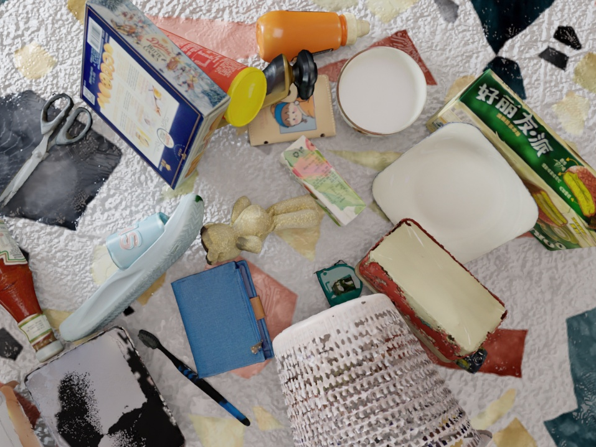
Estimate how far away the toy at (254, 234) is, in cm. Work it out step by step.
Edge pixels: (201, 242), (321, 208)
True size ≈ 15.9 cm
Apparent size = sqrt((321 - 201)^2 + (242 - 208)^2) = 125 px
Focal length ≈ 570 px
Distance = focal length * true size / apparent size = 570 * 15.9 / 125 = 72.5 cm
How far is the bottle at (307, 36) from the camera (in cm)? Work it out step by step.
Edge pixels: (255, 35), (369, 28)
True size ≈ 14.9 cm
Apparent size = sqrt((369 - 255)^2 + (35 - 28)^2) = 114 px
Distance = focal length * true size / apparent size = 570 * 14.9 / 114 = 74.5 cm
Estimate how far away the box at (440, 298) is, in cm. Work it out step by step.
Edge pixels: (376, 243), (483, 343)
True size ≈ 17.8 cm
Apparent size = sqrt((483 - 376)^2 + (343 - 243)^2) = 146 px
Distance = focal length * true size / apparent size = 570 * 17.8 / 146 = 69.5 cm
